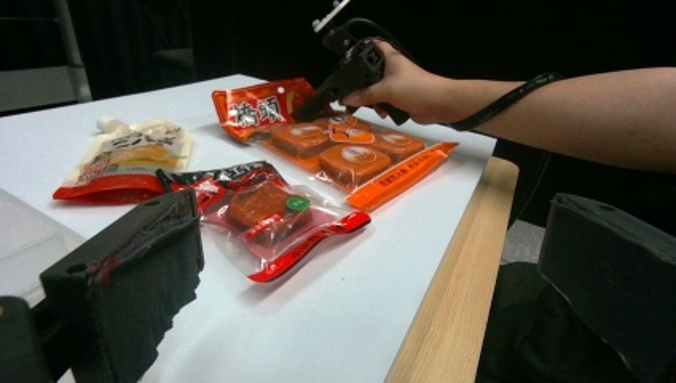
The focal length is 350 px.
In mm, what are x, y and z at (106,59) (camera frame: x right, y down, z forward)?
(-1370, -781, 2027)

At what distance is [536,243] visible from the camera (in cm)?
136.1

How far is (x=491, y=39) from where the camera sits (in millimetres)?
973

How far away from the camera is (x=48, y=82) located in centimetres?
147.4

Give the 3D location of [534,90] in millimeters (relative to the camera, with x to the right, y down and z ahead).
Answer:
(195, -101, 341)

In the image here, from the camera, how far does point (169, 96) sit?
534 mm

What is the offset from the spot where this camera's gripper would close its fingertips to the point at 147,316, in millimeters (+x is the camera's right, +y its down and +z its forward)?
(-47, 17, -45)

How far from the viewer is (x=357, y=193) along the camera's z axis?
31.8 centimetres

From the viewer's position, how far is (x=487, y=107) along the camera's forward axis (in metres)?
0.356

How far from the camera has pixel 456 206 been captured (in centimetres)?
33.5

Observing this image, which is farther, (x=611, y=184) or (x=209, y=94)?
(x=611, y=184)

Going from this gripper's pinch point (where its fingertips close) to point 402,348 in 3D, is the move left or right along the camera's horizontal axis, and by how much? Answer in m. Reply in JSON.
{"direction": "right", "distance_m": 0.030}

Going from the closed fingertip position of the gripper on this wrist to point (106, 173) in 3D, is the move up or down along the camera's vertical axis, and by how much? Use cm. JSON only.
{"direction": "up", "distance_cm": 2.3}

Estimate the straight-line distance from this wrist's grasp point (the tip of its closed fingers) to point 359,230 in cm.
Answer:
17.1

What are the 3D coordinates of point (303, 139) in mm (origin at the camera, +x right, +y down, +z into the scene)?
(-38, -58, 384)

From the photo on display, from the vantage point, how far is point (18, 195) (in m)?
0.271

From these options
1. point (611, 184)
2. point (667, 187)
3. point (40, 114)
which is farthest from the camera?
point (611, 184)

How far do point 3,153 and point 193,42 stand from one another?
4.206 ft

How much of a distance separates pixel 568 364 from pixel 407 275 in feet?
0.342

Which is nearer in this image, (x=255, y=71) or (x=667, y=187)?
(x=667, y=187)

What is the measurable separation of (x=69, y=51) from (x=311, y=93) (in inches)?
61.20

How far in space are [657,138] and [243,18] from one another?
1.439 m

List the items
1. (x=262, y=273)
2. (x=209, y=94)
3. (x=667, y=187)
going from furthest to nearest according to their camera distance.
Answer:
(x=209, y=94) → (x=667, y=187) → (x=262, y=273)

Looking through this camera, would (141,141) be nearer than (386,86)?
Yes

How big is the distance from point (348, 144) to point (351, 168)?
5.2cm

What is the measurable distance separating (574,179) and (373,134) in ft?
3.270

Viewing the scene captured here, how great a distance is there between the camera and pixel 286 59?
4.497ft
